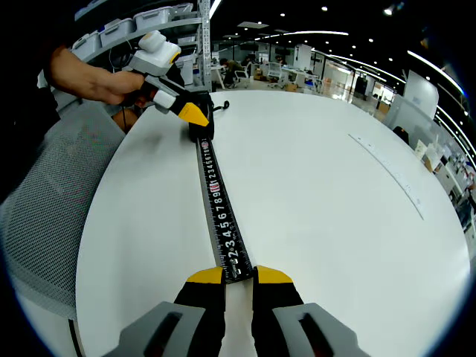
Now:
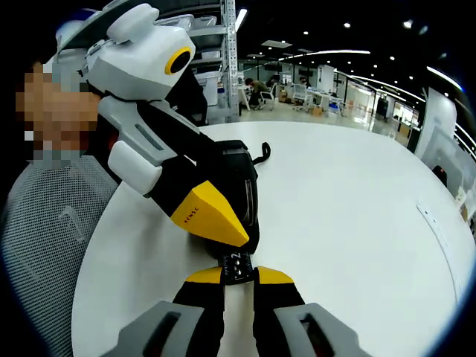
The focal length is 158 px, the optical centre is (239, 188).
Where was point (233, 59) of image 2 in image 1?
[207, 44]
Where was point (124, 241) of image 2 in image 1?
[138, 151]
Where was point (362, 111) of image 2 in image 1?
[340, 88]
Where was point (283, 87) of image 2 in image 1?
[258, 65]
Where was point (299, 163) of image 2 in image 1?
[247, 110]
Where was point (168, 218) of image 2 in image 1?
[166, 137]
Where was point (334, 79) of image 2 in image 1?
[311, 57]
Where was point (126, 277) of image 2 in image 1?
[140, 163]
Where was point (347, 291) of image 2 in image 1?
[268, 155]
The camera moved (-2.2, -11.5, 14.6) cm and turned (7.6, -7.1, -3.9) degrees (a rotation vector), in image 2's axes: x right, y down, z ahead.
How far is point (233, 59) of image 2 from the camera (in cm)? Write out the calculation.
Same point in image 1: (207, 44)
Lens distortion: too large to triangulate
Depth: about 64.6 cm
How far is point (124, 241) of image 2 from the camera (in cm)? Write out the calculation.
Same point in image 1: (138, 151)
Lens distortion: too large to triangulate
Depth: about 14.8 cm
